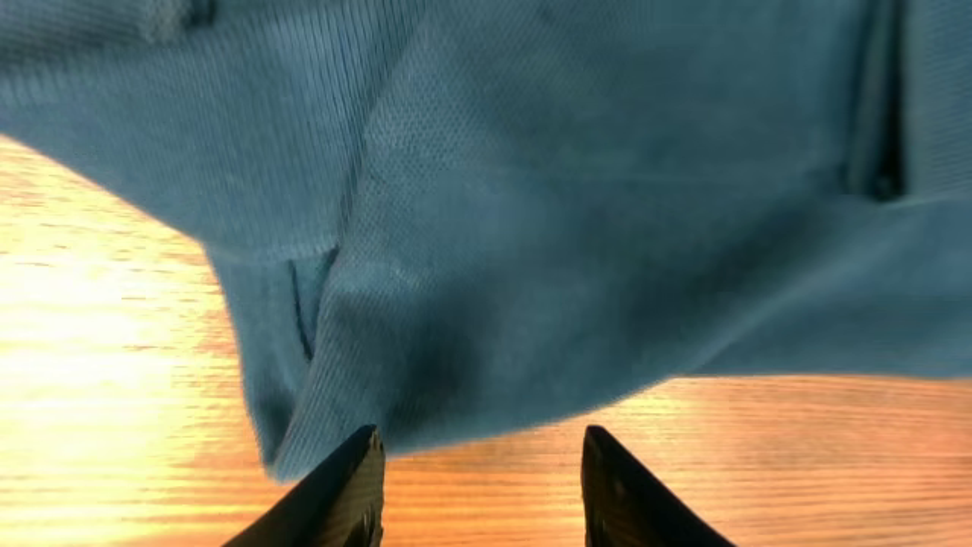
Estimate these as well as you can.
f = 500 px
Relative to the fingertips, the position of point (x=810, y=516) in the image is lower.
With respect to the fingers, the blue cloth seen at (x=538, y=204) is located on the right.
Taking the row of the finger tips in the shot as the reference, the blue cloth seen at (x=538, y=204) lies above it.
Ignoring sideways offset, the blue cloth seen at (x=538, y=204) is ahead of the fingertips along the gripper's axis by 4.4 cm.
